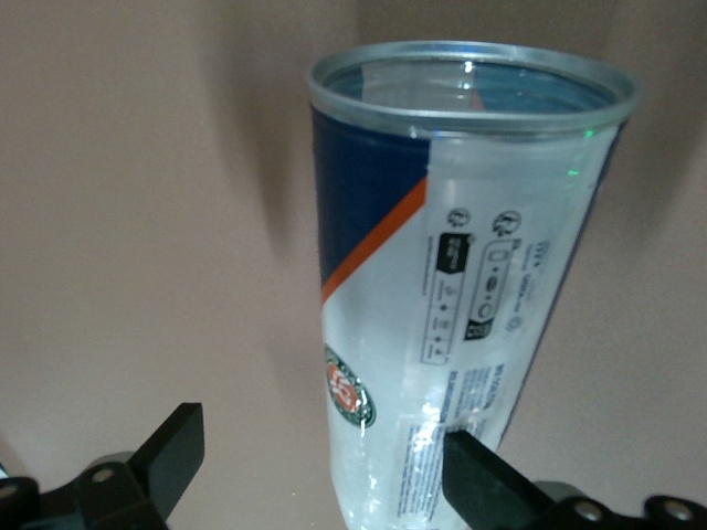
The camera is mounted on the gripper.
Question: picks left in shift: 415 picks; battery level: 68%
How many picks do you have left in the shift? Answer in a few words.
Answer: 415 picks

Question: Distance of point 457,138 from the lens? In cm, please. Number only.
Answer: 7.5

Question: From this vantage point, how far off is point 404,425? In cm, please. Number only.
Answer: 12.8

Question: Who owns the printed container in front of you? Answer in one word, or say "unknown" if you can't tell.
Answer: Unknown

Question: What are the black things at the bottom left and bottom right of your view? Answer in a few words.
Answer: My gripper's fingers

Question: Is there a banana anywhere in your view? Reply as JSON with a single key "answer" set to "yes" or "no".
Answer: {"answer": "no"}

